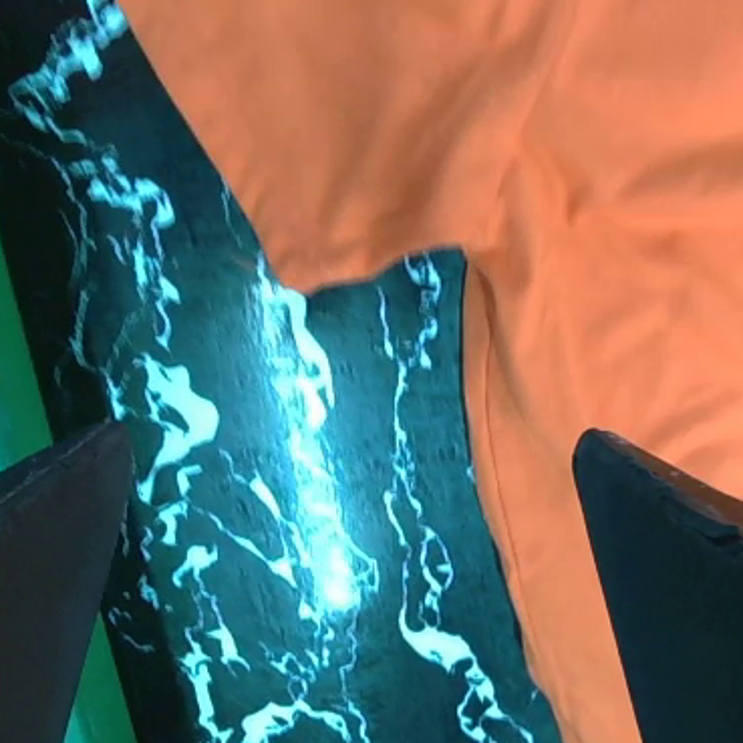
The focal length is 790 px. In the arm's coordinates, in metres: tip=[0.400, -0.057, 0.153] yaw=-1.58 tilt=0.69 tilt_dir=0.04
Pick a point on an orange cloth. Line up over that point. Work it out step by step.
Orange cloth: pixel (689, 95)
Going straight down, the gripper lands at: (373, 334)
Gap right in the image ≈ 0.102 m
Gap up in the image ≈ 0.083 m
Image right, in the arm's axes = (cos(yaw), sin(yaw)) = (cos(-1.58), sin(-1.58)) = (-0.009, -1.000)
Image up, in the arm's axes = (-sin(yaw), cos(yaw)) = (1.000, -0.009)
Move = gap right × image right + gap up × image up = 0.102 × (-0.009, -1.000) + 0.083 × (1.000, -0.009) = (0.082, -0.103) m
Target = tip + move = (0.400, -0.057) + (0.082, -0.103) = (0.482, -0.160) m
Length of the move = √(0.082² + (-0.103)²) = 0.132 m
Lined up to begin with (within 0.02 m)? 0.132 ≥ 0.02, so no
